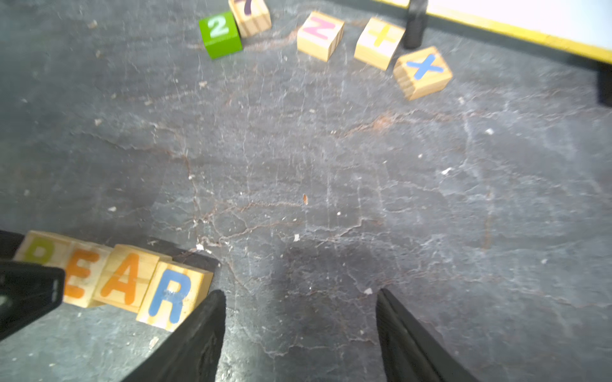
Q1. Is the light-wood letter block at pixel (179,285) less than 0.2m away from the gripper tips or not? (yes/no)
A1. Yes.

